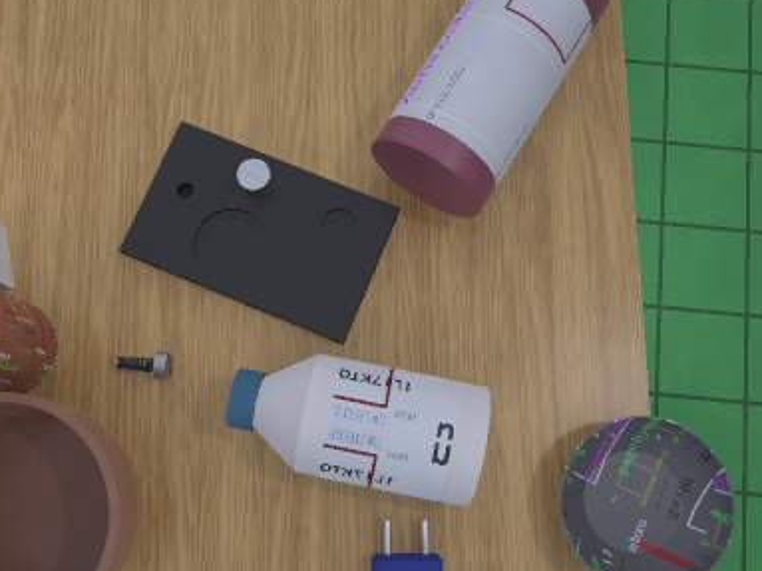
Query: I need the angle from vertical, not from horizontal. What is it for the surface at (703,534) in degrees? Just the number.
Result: 45
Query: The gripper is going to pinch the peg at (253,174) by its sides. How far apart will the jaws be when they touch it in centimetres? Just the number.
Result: 1.8
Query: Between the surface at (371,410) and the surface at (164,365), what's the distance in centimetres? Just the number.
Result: 11.9
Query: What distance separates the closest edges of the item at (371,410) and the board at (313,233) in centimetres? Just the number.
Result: 1.6
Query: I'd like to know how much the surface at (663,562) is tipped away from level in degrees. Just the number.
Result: 40
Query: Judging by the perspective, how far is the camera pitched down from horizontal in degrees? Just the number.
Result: 78
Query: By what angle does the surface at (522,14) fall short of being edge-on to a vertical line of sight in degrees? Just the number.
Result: 90
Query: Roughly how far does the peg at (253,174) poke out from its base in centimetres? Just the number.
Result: 1.3
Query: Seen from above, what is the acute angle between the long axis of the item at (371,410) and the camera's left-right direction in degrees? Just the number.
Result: 11
